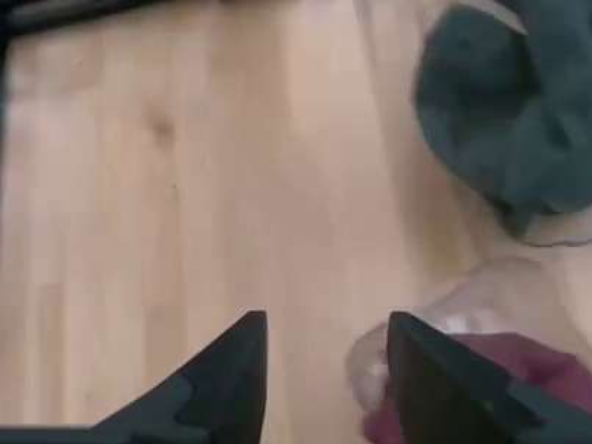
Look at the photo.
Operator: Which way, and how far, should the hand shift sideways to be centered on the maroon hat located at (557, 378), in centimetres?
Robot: 16.9 centimeters right
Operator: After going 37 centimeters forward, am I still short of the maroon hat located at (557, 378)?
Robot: nope
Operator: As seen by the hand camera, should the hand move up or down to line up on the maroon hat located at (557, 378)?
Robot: down
